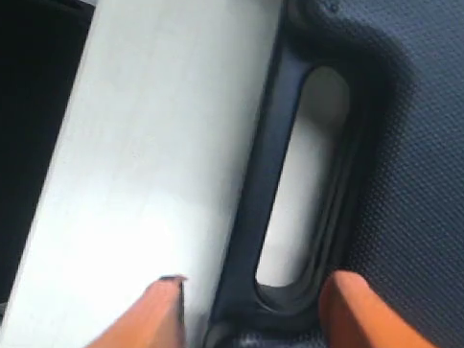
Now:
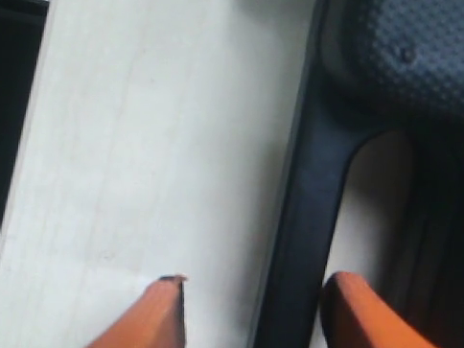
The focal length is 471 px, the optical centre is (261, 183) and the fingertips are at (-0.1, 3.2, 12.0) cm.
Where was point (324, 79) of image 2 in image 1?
[288, 26]
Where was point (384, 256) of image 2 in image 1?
[326, 172]
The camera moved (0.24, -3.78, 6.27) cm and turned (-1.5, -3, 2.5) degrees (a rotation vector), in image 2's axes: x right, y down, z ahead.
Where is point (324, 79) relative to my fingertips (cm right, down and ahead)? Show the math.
Match in image 1: (288, 26)
Lens distortion: small
Without the rotation = (288, 26) rotated by (1.5, 3, -2.5) degrees = (306, 10)
Parallax in y = 10 - 79 = -69 px
Pixels from centre = 10 - 183 = -173 px
Depth = (focal length × move down - pixels from centre × move ahead) / parallax = (471 × (-3.78) - (-173) × 6.27) / (-69) = (-1780.38 - (-1084.71)) / (-69) = -695.67 / (-69) = 10.1 cm
Right of the camera = (x - centre x) × depth / focal length = (324 - 261) × 10.1 / 471 = 1.4 cm
Down from the camera = (y - centre y) × depth / focal length = (79 - 183) × 10.1 / 471 = -2.2 cm
From the fingertips = (right, down, depth) - fingertips = (1.4, -2.2, 10.1) - (-0.1, 3.2, 12.0) = (1.5, -5.4, -1.9) cm
Would the fingertips close on that exact spot? no
